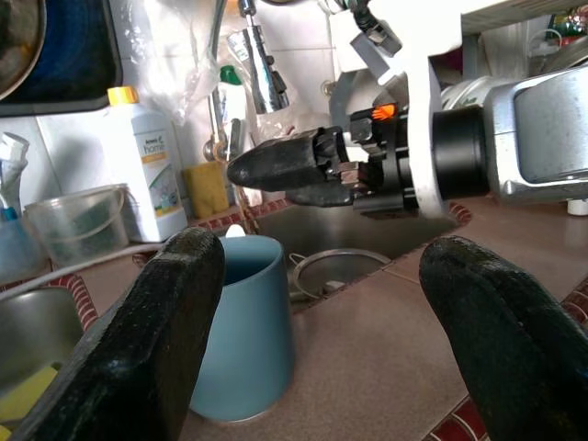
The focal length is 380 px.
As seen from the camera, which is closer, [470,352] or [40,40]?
[470,352]

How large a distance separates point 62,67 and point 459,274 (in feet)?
1.90

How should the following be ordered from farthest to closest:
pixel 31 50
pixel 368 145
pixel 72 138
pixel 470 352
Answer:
pixel 72 138 > pixel 31 50 > pixel 368 145 > pixel 470 352

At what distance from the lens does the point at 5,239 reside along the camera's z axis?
0.47 meters

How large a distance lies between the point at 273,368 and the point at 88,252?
1.233 ft

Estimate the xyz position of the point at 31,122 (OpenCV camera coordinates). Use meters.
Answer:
(-0.376, -0.133, 0.520)

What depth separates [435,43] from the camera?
0.53 meters

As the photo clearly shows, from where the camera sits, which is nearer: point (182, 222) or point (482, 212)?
point (482, 212)

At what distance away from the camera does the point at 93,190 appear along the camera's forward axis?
1.671ft

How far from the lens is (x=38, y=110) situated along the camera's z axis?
1.685 feet

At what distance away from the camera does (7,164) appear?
0.45m

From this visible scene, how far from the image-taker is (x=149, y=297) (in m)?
0.06

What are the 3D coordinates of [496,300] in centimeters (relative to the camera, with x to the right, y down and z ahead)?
(3.7, 1.6, 6.8)

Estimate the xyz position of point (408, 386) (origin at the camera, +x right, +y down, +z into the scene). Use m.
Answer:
(0.068, 0.105, 0.228)

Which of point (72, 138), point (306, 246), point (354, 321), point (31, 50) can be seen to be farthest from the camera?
point (306, 246)

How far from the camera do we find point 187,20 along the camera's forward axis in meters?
0.60

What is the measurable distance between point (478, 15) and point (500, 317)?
625 millimetres

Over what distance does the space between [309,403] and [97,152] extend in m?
0.52

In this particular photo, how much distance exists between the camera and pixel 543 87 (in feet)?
0.47

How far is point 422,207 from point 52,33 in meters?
0.53

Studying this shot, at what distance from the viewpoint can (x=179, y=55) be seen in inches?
24.09

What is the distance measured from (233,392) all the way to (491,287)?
0.583 feet
